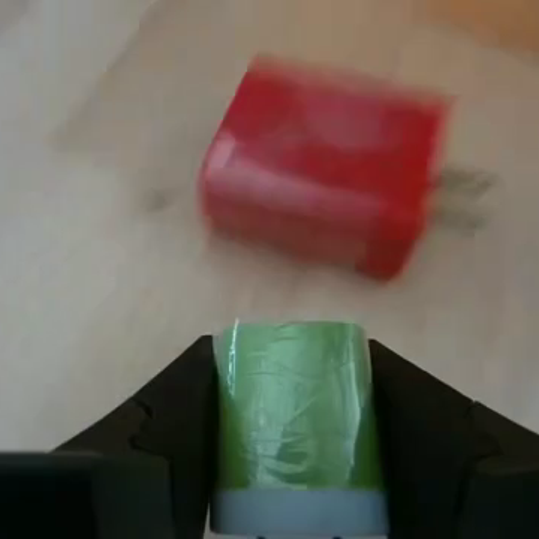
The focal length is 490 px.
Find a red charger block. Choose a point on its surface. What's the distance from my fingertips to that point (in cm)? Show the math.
Where the fingertips would meet: pixel (284, 359), depth ~ 11.0 cm
Red charger block: pixel (316, 178), depth ~ 11.7 cm
Forward = object depth - fingertip depth = 11.7 - 11.0 = 0.7 cm
Right of the fingertips ~ 0.8 cm
Down from the fingertips ~ -4.2 cm
Total distance = sqrt(forward**2 + right**2 + down**2) = sqrt(0.7**2 + 0.8**2 + (-4.2)**2) = 4.3 cm
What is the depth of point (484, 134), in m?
0.158
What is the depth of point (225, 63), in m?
0.175
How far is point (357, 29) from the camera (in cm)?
18.1
